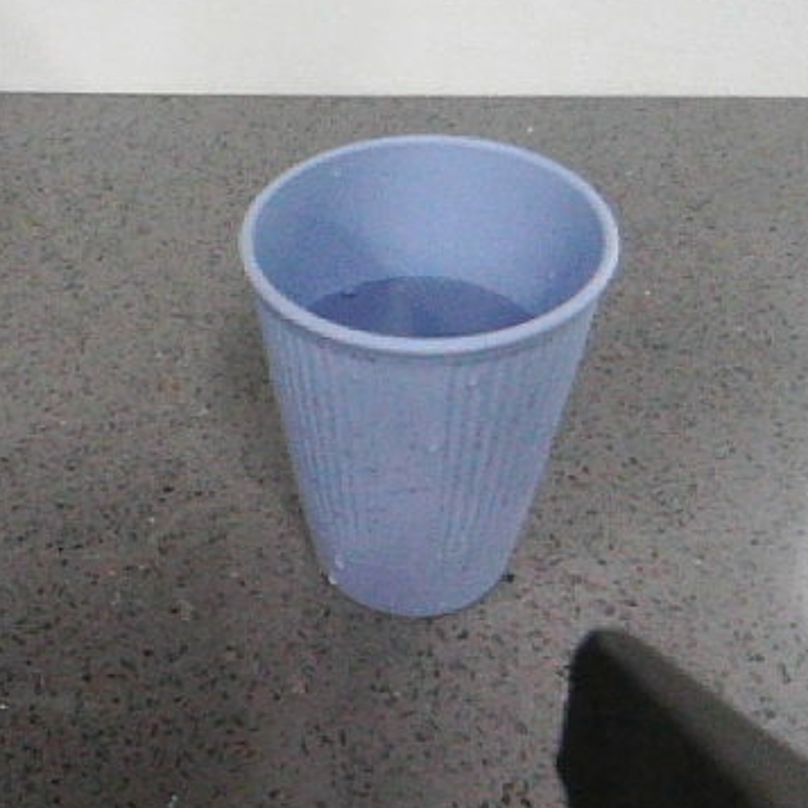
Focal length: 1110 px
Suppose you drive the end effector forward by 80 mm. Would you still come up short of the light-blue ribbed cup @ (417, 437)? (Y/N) Y
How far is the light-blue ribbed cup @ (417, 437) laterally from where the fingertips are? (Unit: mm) 36 to the right
